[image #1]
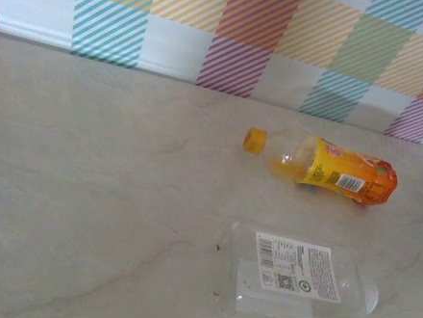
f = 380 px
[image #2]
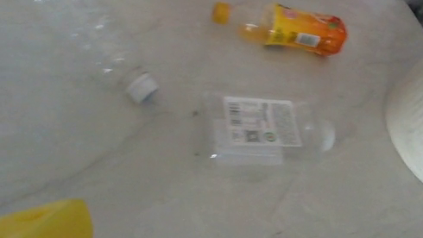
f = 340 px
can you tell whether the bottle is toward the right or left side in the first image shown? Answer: right
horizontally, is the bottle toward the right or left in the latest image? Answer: left
